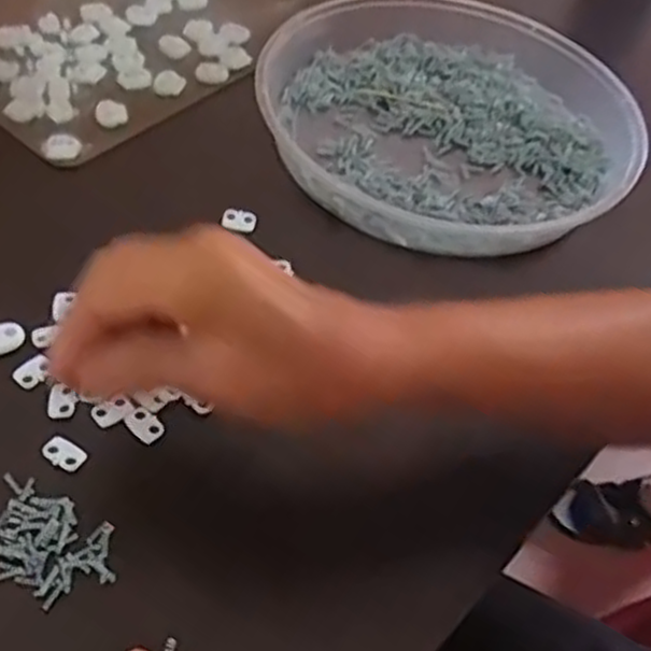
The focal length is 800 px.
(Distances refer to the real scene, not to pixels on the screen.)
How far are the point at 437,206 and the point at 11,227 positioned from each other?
0.809 feet

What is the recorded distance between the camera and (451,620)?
1.280 ft

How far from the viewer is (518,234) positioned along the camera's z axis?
0.46 m

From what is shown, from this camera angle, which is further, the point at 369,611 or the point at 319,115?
the point at 319,115

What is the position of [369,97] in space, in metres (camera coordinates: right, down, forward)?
(0.028, -0.153, 0.549)

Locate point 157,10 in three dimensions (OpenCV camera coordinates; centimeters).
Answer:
(-12.4, -23.2, 58.5)

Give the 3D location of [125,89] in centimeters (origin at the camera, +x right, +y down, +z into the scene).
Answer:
(-13.2, -15.5, 51.9)

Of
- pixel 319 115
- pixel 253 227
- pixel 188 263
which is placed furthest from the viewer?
pixel 319 115

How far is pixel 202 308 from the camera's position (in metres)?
0.26

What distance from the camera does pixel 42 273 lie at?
0.41 metres

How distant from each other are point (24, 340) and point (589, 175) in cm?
34.9

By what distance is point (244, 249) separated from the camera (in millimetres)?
274

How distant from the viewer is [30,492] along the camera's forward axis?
13.00 inches

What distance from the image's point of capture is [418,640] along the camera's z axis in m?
0.39

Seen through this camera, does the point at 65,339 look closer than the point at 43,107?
Yes

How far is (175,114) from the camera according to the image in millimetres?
506

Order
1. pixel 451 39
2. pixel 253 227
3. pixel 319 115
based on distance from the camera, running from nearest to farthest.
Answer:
pixel 253 227 < pixel 319 115 < pixel 451 39

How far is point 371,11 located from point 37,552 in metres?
0.44

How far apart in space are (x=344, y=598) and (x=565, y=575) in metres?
0.90

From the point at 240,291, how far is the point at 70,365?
0.233 ft

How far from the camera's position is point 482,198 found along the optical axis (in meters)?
0.50

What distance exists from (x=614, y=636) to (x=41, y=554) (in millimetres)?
411

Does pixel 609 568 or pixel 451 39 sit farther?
pixel 609 568
